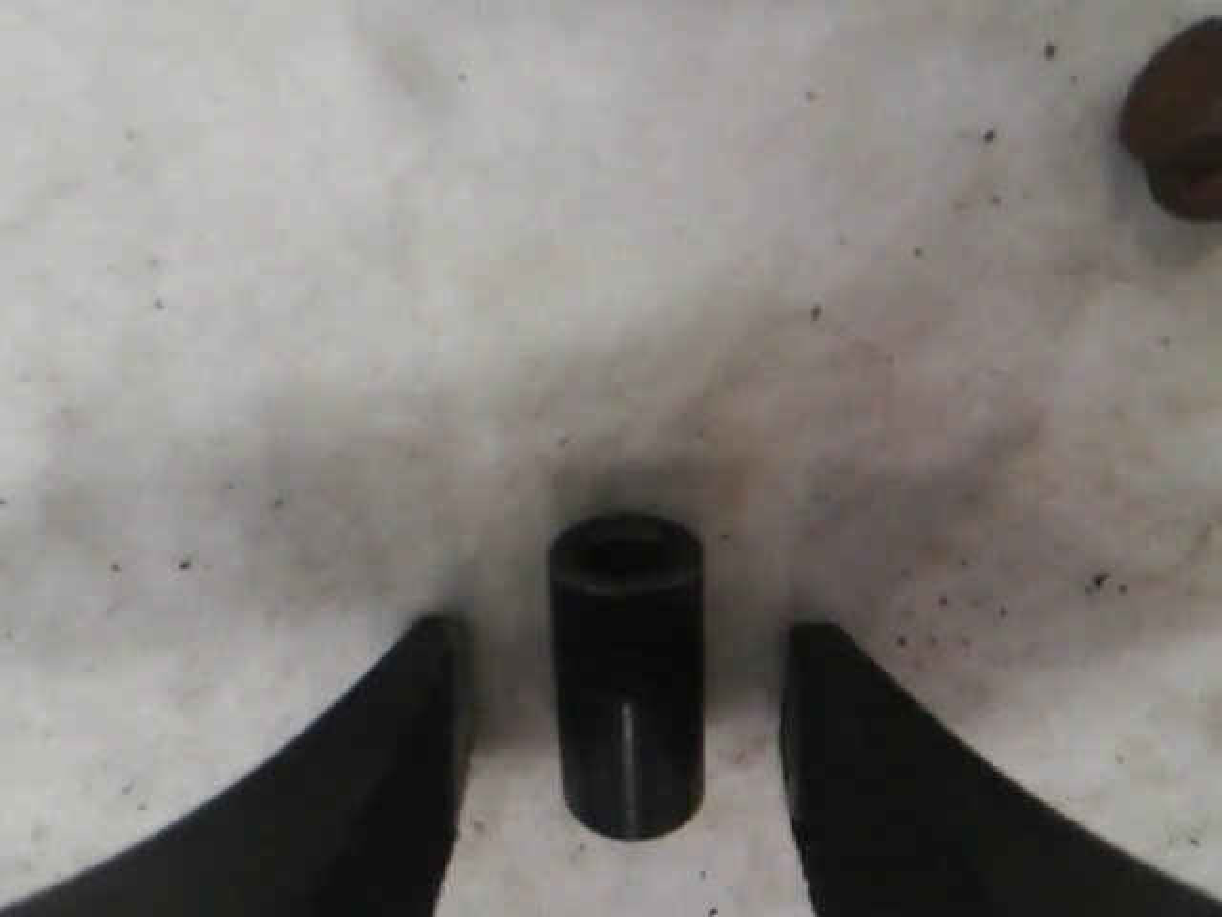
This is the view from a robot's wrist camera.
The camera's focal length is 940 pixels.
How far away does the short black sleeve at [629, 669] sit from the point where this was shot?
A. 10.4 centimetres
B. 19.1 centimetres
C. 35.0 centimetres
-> A
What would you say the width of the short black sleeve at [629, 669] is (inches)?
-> 0.7 inches
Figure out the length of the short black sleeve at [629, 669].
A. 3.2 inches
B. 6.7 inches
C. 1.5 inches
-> C
